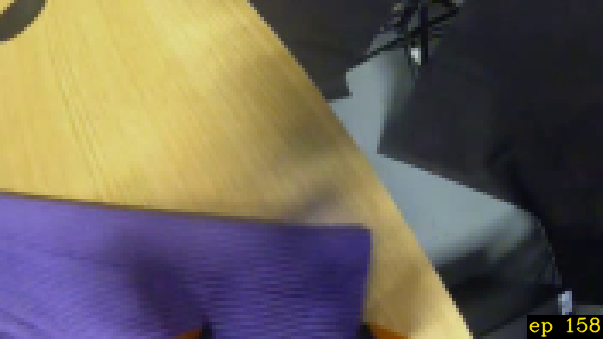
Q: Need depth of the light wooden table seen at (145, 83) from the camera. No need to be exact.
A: 16 cm
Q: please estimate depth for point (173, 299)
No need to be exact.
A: 14 cm
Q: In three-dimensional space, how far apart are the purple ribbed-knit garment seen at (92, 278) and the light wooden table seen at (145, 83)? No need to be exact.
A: 11 cm
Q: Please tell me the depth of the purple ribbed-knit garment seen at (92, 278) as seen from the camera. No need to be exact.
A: 14 cm
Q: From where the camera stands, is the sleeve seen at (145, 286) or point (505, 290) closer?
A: the sleeve seen at (145, 286)
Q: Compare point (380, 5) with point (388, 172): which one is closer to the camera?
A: point (380, 5)
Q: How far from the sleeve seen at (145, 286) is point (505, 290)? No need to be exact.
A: 71 cm
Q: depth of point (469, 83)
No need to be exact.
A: 64 cm
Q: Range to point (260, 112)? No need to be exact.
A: 16 cm
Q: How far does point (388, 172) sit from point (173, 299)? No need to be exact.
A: 100 cm
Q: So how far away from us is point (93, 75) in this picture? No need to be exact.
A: 16 cm
